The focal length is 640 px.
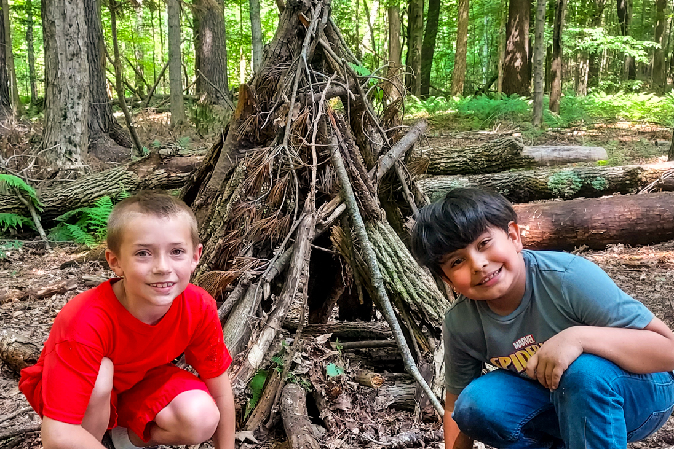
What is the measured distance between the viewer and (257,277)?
3115mm

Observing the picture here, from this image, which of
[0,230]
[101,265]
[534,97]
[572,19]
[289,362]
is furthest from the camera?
[572,19]

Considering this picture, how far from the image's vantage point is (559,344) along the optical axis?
5.89 ft

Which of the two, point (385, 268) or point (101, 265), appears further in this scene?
point (101, 265)

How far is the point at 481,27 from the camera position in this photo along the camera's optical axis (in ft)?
102

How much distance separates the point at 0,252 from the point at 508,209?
202 inches

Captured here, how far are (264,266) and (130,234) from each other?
131 cm

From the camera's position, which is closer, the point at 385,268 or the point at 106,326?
the point at 106,326

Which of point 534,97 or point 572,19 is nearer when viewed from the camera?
point 534,97

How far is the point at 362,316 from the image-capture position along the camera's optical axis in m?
3.75

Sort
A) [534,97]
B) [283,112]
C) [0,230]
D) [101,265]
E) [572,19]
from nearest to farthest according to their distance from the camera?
[283,112], [101,265], [0,230], [534,97], [572,19]

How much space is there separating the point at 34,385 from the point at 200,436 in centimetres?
55

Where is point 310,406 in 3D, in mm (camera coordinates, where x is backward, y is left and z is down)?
(-2849, 119, 826)

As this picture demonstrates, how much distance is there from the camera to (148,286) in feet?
6.19

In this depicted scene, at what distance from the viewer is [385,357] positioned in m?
3.30

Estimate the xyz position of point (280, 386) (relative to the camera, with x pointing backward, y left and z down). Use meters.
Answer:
(-2.82, 0.26, 0.73)

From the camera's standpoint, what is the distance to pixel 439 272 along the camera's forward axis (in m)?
2.02

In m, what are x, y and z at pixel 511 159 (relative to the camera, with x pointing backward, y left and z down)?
(-7.10, -1.91, -0.71)

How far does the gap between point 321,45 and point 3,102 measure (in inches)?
315

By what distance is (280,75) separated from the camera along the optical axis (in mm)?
3575

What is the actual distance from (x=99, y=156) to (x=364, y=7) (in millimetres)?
19722

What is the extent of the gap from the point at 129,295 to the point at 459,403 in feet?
3.62

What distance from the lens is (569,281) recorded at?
188cm
